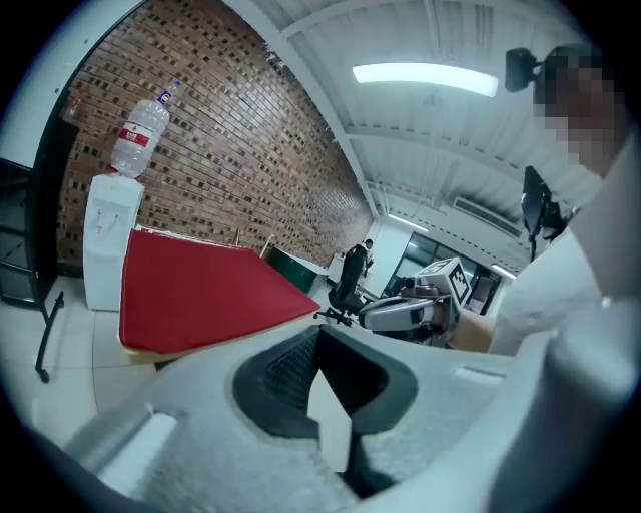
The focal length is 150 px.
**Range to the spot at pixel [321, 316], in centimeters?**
Close to 210.2 centimeters.

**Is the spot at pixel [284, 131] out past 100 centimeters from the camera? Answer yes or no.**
yes

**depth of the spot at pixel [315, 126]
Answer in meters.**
1.611 meters from the camera.

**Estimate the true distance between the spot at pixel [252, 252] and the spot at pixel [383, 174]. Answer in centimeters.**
About 337.6 centimeters, straight-line.

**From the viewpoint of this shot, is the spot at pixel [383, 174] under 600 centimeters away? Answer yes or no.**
yes

